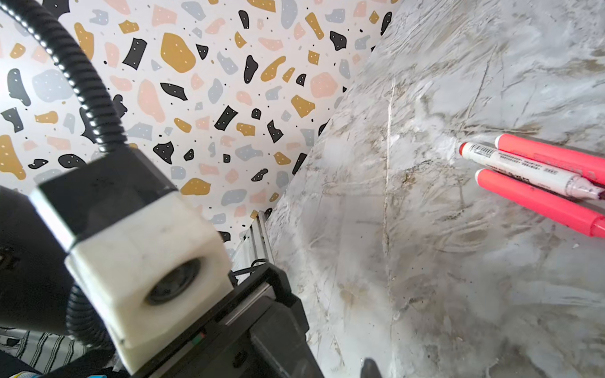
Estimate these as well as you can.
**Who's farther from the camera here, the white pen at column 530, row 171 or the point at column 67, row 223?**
Checking the white pen at column 530, row 171 against the point at column 67, row 223, the farther from the camera turns out to be the white pen at column 530, row 171.

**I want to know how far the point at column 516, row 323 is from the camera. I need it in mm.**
Looking through the camera, the point at column 516, row 323 is about 185 mm away.

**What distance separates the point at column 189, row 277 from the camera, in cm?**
The camera sees the point at column 189, row 277 at a depth of 9.6 cm.

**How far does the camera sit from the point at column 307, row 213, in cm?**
Relative to the camera, the point at column 307, row 213 sits at a depth of 53.1 cm.

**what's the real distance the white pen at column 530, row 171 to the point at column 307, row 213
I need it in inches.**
Taking depth into account, the white pen at column 530, row 171 and the point at column 307, row 213 are 14.3 in apart.

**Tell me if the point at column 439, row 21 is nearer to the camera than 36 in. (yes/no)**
yes

